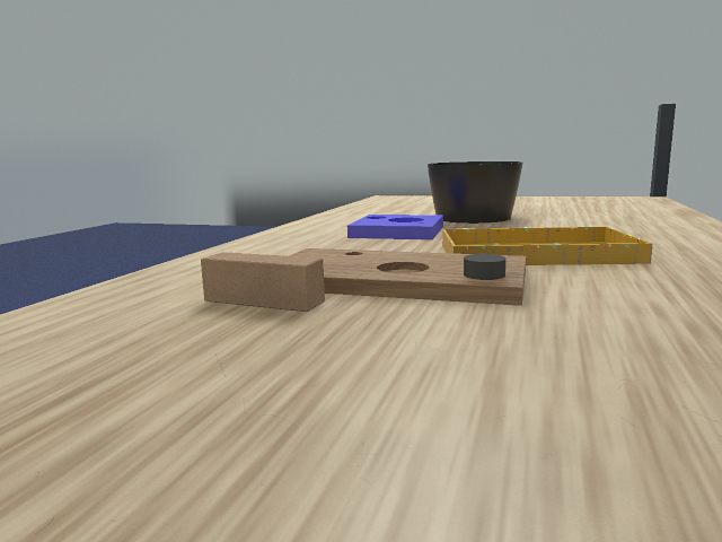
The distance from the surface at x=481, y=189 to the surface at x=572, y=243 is 18.0 cm.
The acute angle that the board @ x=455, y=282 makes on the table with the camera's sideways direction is 18 degrees.
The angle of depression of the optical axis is 13 degrees.
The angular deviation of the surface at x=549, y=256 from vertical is 0 degrees.
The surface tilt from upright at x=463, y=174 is 8 degrees.
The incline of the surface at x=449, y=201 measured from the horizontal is 79 degrees.
